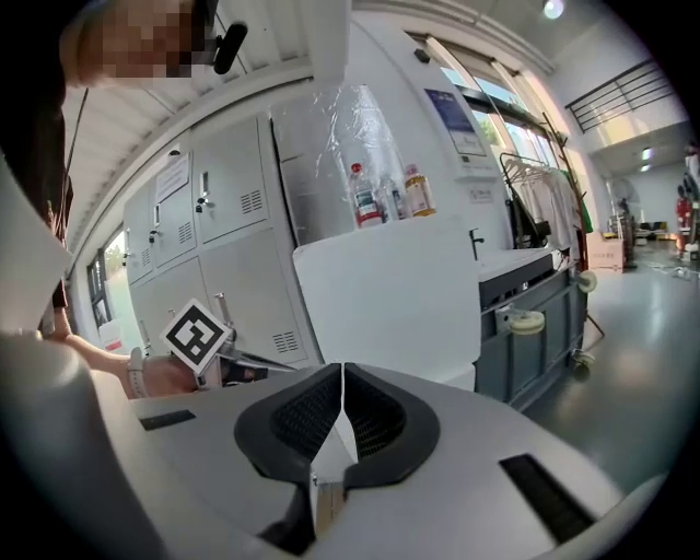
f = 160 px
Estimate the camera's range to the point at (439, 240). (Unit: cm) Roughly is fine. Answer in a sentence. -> I'd say 41 cm.
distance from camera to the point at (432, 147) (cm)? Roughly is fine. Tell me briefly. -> Somewhere near 84 cm.
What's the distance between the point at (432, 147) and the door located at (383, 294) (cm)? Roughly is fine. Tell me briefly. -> Close to 111 cm.
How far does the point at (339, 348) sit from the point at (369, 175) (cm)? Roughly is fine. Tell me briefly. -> About 53 cm, straight-line.
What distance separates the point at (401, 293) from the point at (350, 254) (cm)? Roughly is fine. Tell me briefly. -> Just about 17 cm.
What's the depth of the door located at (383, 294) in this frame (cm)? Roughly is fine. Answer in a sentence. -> The camera is 42 cm from the door located at (383, 294).
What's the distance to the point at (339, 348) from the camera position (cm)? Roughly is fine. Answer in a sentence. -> Its depth is about 44 cm.
